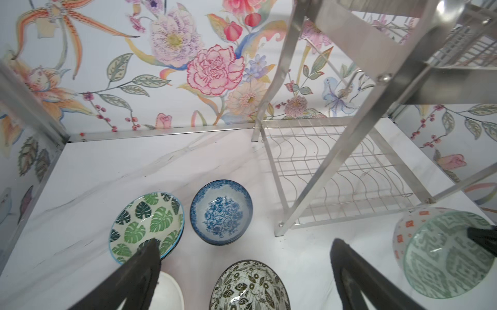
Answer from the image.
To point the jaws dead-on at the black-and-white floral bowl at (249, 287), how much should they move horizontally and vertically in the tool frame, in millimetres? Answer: Right 5 mm; down 241 mm.
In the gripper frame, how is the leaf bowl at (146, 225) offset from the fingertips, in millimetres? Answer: Left 194 mm; down 187 mm; forward 180 mm.
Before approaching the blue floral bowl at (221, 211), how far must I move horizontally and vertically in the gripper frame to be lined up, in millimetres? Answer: Left 53 mm; down 187 mm.
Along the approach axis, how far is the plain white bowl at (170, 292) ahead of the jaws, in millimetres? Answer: Approximately 97 mm.
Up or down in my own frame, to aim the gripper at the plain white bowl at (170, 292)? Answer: Down.
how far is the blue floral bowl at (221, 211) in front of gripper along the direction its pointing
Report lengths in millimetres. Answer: Approximately 213 mm.
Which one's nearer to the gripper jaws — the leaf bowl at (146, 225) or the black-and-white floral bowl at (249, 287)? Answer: The black-and-white floral bowl.
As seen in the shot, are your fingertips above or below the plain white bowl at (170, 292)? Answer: Above.
